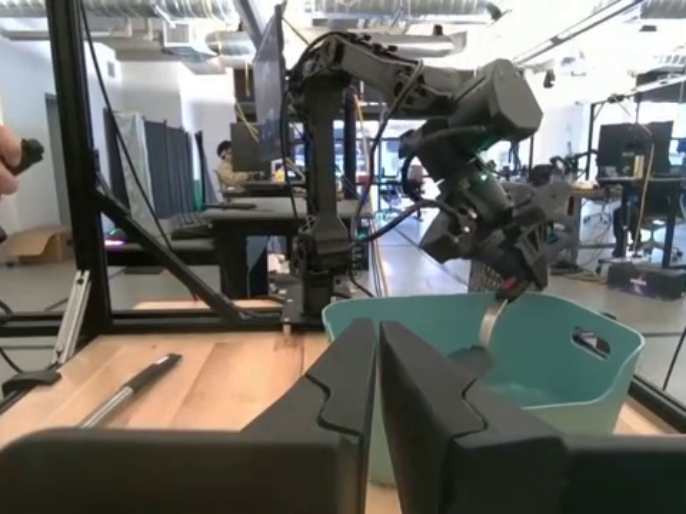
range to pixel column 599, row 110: 495 cm
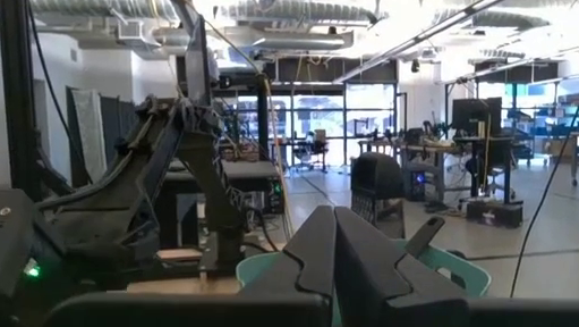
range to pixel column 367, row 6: 412 cm
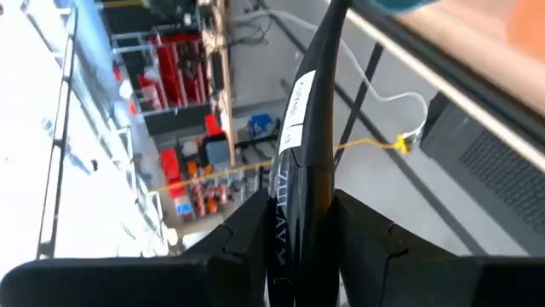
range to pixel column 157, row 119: 467 cm
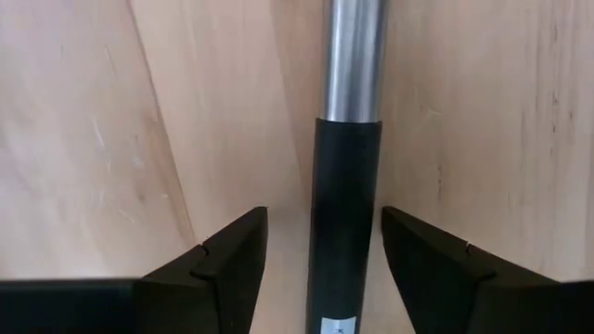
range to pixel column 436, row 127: 9 cm
